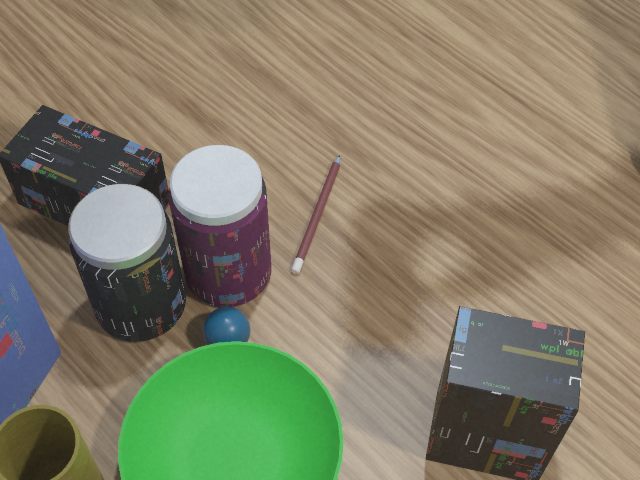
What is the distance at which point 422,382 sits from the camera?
0.854 m

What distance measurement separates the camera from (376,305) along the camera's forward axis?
0.897 metres

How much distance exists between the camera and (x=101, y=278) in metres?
0.779

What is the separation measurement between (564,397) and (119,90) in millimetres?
603

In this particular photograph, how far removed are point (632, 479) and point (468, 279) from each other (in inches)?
9.10

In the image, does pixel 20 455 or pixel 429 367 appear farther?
pixel 429 367

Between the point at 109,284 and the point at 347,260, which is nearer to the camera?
the point at 109,284

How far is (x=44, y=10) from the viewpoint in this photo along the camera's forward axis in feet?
3.656

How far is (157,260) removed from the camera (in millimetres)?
785

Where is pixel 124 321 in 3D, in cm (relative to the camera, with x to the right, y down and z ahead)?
(-17.1, 7.1, 83.6)

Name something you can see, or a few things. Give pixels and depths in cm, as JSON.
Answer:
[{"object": "box", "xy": [505, 394], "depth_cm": 68.2}, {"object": "pen", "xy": [315, 217], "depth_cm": 94.3}]

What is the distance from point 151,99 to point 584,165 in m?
0.466

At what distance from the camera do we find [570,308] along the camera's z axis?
0.897 metres

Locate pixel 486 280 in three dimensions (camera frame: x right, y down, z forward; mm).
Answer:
(159, 39, 914)

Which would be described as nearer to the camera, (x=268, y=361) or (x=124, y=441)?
(x=124, y=441)

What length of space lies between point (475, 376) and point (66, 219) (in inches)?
17.72

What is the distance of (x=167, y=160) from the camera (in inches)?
39.05

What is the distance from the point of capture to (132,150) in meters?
0.899
